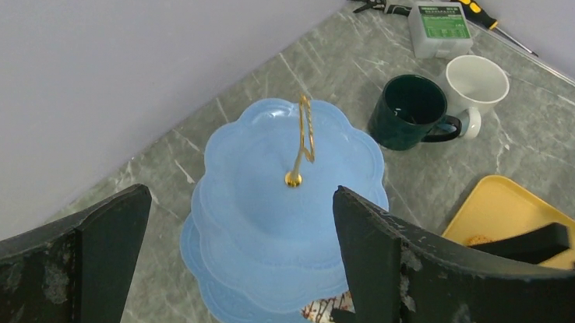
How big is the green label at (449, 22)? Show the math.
True size: about 7.4 cm
Opposite edges: (423, 22), (464, 22)
Apparent size = 464 - 423 = 41 px
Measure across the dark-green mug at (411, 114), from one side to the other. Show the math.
True size: about 10.1 cm
Opposite edges: (403, 74), (418, 142)
Apparent size = sqrt((418 - 403)^2 + (142 - 74)^2) = 70 px
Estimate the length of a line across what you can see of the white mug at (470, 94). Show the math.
True size: about 8.3 cm
Opposite edges: (441, 73), (490, 109)
Apparent size = sqrt((490 - 441)^2 + (109 - 73)^2) = 61 px
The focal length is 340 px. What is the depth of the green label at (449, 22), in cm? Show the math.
Depth = focal length * true size / apparent size = 340 * 7.4 / 41 = 61.4 cm
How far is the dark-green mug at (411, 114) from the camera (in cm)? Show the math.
Depth = focal length * true size / apparent size = 340 * 10.1 / 70 = 49.1 cm
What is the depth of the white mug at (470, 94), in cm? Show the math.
Depth = focal length * true size / apparent size = 340 * 8.3 / 61 = 46.3 cm
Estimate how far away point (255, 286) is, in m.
0.338
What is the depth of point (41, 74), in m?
0.347
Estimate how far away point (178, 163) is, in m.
0.524
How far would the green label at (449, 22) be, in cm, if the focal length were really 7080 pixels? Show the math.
Depth = focal length * true size / apparent size = 7080 * 7.4 / 41 = 1277.9 cm
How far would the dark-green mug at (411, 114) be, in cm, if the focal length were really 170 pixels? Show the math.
Depth = focal length * true size / apparent size = 170 * 10.1 / 70 = 24.5 cm
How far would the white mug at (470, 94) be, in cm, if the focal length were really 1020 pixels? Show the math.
Depth = focal length * true size / apparent size = 1020 * 8.3 / 61 = 138.8 cm
